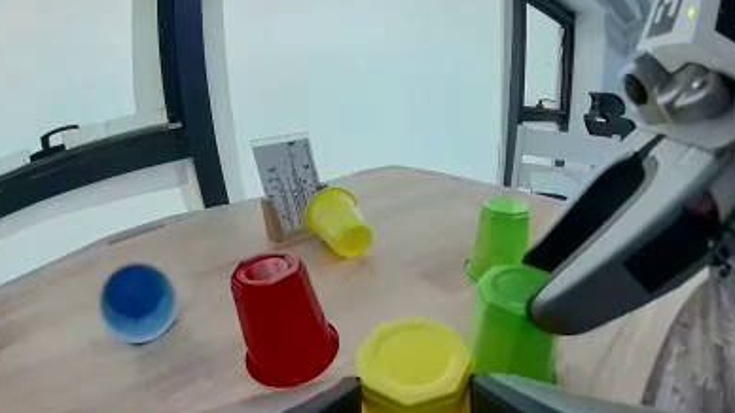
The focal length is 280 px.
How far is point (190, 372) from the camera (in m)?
0.177
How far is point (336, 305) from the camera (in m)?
0.257
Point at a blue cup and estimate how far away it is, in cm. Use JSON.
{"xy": [154, 294], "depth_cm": 22.1}
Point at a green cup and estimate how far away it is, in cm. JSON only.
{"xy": [506, 345], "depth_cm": 12.9}
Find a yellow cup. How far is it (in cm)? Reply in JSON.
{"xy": [334, 216], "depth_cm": 32.7}
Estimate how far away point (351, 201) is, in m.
0.360
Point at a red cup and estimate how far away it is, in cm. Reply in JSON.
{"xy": [292, 341], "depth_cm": 17.1}
